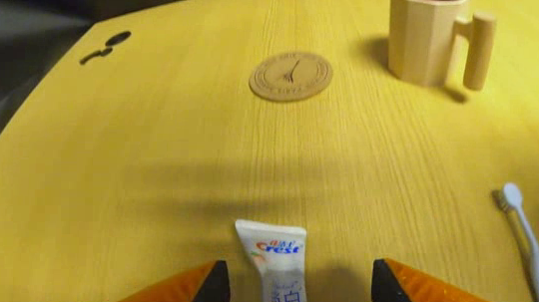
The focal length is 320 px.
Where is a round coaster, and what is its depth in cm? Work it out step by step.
Pixel: (290, 77)
Edges: (248, 83), (333, 71)
Span in the image = √((333 - 248)² + (83 - 71)²) = 86 px
Physical span ≈ 9.1 cm
Depth = focal length · physical span / span in the image = 320 · 9.1 / 86 = 33.9 cm
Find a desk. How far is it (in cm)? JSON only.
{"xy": [360, 157], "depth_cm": 24.4}
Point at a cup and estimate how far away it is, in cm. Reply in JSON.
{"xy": [432, 32], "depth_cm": 25.2}
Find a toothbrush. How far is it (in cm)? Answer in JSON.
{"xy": [535, 267], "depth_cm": 14.5}
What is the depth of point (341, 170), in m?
0.238
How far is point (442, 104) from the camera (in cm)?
27.6
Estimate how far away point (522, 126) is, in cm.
24.1
